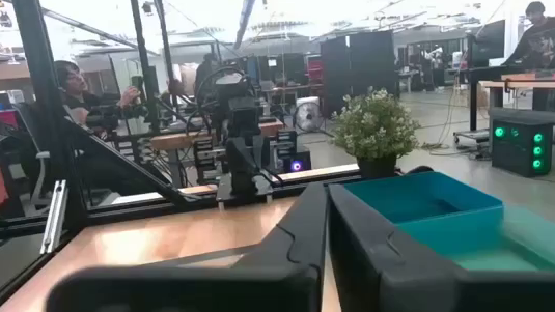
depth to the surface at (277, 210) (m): 0.7
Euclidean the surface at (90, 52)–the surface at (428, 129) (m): 4.6
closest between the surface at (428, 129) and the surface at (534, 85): surface at (534, 85)
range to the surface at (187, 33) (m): 4.6
